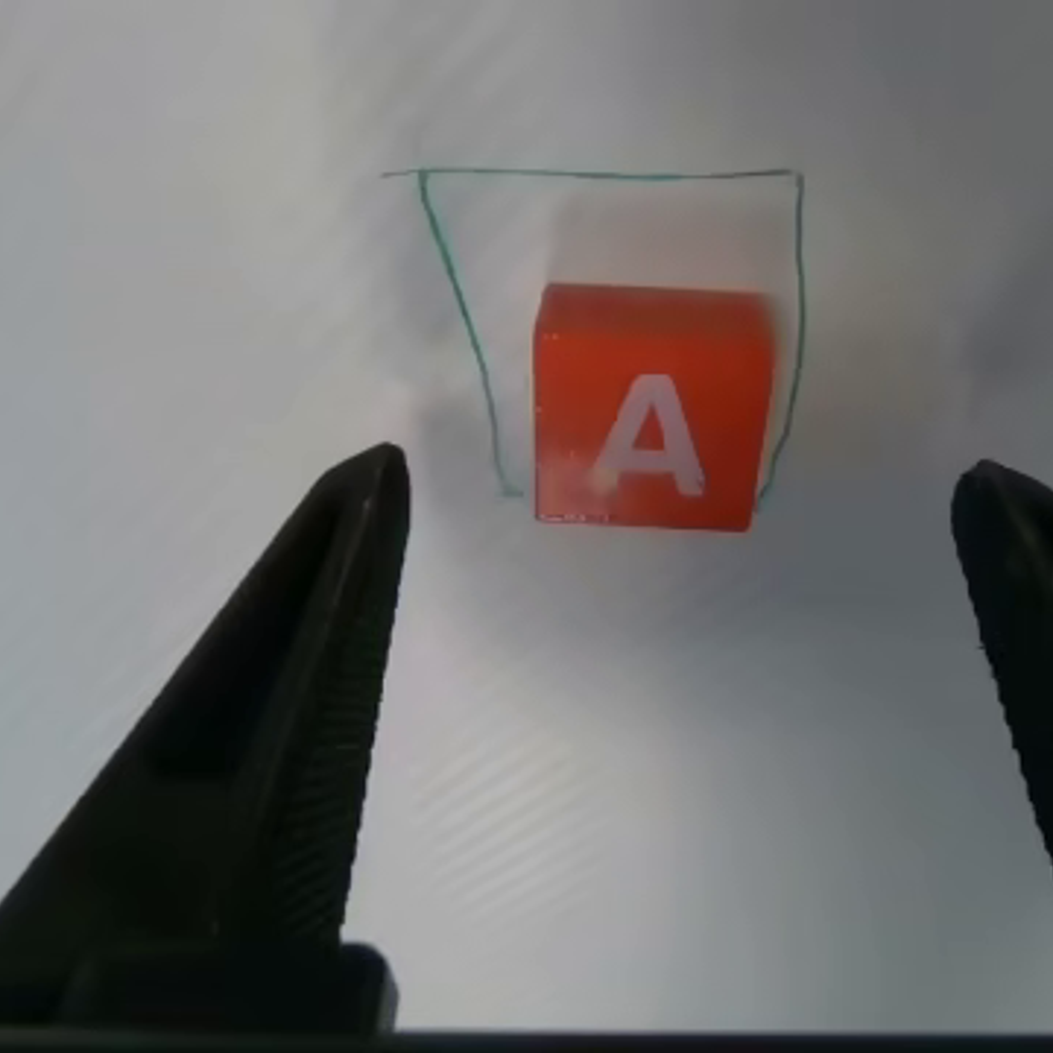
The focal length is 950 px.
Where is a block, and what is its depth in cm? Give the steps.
Pixel: (653, 355)
Edges: (534, 401), (767, 413)
Apparent size = sqrt((767 - 534)^2 + (413 - 401)^2) = 233 px
True size ≈ 3.0 cm
Depth = focal length * true size / apparent size = 950 * 3.0 / 233 = 12.2 cm
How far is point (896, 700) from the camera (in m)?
0.165
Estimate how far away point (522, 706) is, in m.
0.170
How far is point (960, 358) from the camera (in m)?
0.131
